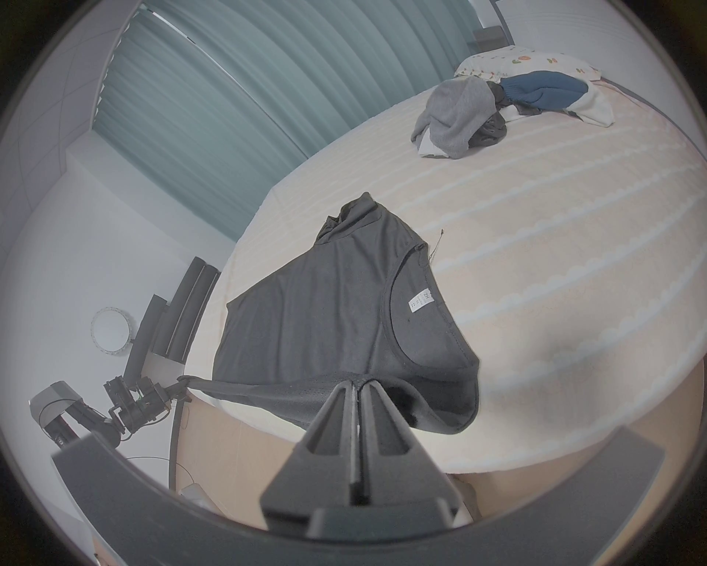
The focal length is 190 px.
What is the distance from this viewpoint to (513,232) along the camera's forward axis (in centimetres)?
19.7

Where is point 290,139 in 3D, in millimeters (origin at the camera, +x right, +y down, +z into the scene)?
(-515, -1172, 1290)

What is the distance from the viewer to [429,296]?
225mm

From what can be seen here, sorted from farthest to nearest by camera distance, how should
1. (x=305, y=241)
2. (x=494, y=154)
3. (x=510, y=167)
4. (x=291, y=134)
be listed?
(x=291, y=134) > (x=305, y=241) > (x=494, y=154) > (x=510, y=167)

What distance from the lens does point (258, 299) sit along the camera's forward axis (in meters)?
0.477

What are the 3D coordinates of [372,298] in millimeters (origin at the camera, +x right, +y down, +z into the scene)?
(28, 22, 273)

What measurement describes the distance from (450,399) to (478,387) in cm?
3.0

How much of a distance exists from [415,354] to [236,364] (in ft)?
1.342

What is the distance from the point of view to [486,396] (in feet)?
0.465

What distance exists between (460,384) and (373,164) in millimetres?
580

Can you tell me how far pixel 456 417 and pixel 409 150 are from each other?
569 millimetres

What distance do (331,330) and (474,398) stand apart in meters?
0.207

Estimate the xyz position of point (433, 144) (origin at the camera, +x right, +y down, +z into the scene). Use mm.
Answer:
(174, -299, 338)

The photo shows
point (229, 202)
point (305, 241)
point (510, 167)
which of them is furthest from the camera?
point (229, 202)

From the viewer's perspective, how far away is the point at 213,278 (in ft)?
6.609

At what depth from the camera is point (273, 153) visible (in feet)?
4.543

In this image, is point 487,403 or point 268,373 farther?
point 268,373

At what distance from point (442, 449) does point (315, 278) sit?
1.091 ft

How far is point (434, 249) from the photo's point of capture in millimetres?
258

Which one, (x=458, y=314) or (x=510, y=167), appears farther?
(x=510, y=167)

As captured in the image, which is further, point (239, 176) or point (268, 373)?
point (239, 176)

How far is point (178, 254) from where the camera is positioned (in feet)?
5.644

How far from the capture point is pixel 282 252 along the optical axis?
54.0 centimetres
